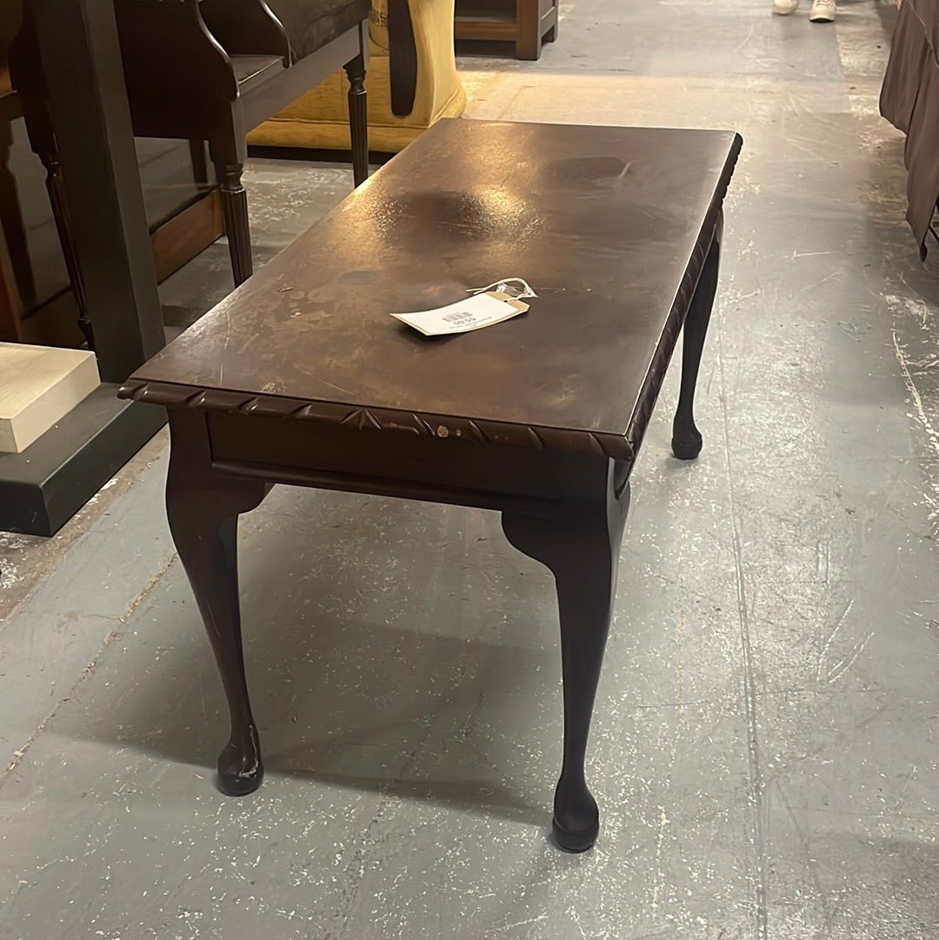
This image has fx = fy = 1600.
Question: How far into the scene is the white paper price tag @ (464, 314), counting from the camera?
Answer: 160.8 cm from the camera.

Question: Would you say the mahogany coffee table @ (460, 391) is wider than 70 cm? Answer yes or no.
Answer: No

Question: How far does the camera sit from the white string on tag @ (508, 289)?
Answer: Depth: 167.5 cm.

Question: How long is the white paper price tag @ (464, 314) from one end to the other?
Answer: Maybe 13.4 cm.

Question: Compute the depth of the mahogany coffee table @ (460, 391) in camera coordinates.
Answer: Estimated at 147.9 cm.

